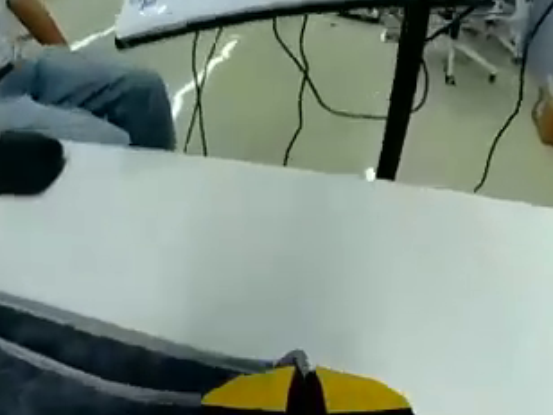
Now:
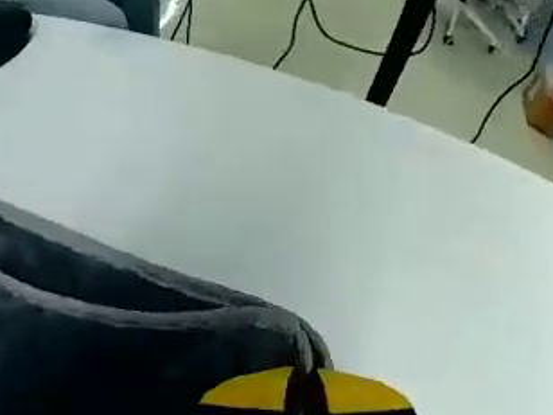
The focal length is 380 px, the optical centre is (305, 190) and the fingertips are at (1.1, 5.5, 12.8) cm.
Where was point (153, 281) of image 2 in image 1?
[205, 363]
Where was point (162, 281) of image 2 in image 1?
[212, 362]
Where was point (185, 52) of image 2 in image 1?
[201, 163]
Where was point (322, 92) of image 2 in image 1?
[326, 179]
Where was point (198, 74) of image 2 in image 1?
[214, 181]
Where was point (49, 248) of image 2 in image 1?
[121, 348]
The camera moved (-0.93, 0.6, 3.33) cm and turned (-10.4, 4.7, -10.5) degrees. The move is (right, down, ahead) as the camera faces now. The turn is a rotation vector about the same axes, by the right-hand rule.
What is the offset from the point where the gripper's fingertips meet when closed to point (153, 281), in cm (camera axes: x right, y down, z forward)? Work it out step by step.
Same point in image 1: (205, 363)
Lens distortion: too large to triangulate
Estimated depth ~ 13.7 cm
Right of the camera ~ -5.9 cm
Down from the camera ~ 3.5 cm
From the fingertips = (right, down, depth) - fingertips = (-5.9, 3.5, 13.7) - (1.1, 5.5, 12.8) = (-7.0, -2.0, 0.9) cm
Between the fingers? no
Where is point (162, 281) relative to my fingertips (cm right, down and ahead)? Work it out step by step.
Same point in image 1: (212, 362)
Lens distortion: too large to triangulate
Estimated depth ~ 14.0 cm
Right of the camera ~ -5.6 cm
Down from the camera ~ 3.6 cm
From the fingertips = (right, down, depth) - fingertips = (-5.6, 3.6, 14.0) - (1.1, 5.5, 12.8) = (-6.7, -1.9, 1.2) cm
Between the fingers? no
